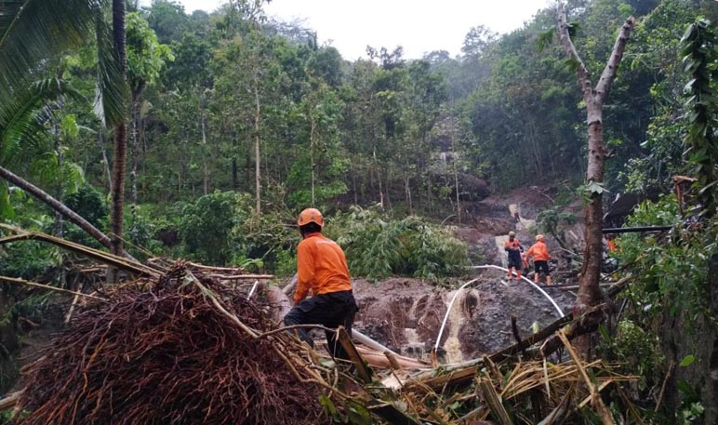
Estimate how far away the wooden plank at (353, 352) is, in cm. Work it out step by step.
Opposite edges: (337, 329), (370, 382)
Real span ~ 31.3 cm
Span in pixels = sqrt((370 - 337)**2 + (382 - 329)**2) = 62 px
Focal length ~ 560 px
Depth = focal length * real span / span in pixels = 560 * 31.3 / 62 = 282.7 cm
